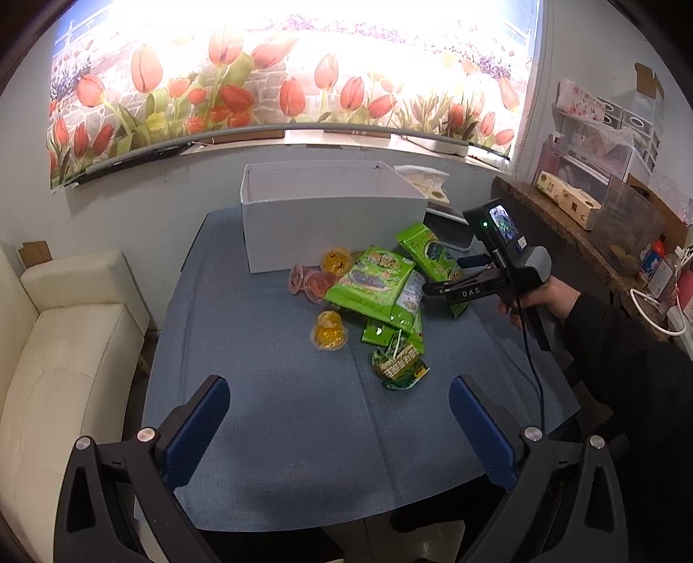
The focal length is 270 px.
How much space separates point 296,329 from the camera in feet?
1.079

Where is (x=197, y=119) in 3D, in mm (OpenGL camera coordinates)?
(-332, 414, -439)

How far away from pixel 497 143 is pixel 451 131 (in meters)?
0.203

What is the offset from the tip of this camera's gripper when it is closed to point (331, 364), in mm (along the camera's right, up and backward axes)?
(-12, -38, -168)

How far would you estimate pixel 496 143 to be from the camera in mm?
668

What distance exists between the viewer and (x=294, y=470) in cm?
20.7

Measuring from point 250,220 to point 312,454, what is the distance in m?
0.294

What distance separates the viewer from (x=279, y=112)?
0.493 m

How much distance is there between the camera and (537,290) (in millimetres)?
241

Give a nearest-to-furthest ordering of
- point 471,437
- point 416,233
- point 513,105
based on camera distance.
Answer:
1. point 471,437
2. point 416,233
3. point 513,105

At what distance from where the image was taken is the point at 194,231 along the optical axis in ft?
2.196

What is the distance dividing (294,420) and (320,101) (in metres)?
0.641

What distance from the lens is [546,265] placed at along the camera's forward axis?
9.62 inches

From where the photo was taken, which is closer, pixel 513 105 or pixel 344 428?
pixel 344 428

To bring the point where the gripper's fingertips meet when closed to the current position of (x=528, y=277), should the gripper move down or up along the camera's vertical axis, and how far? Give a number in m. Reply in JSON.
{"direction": "up", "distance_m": 0.059}

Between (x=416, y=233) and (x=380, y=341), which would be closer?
(x=380, y=341)

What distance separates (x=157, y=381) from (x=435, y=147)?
2.845ft

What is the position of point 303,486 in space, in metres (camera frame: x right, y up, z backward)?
(-0.035, -0.169, -0.197)

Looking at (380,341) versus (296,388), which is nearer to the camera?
(296,388)

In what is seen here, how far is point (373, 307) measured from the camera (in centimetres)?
29.7

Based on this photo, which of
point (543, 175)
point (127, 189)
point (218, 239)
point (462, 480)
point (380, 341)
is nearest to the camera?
point (462, 480)

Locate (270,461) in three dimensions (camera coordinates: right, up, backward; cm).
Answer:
(-6.7, -15.1, -21.0)

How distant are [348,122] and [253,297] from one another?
0.498m

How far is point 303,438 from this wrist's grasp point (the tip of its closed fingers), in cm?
14.7

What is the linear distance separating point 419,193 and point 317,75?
0.384m

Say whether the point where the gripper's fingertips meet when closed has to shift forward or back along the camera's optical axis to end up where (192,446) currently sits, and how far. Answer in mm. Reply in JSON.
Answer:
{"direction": "back", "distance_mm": 60}

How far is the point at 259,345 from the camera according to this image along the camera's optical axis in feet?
1.004
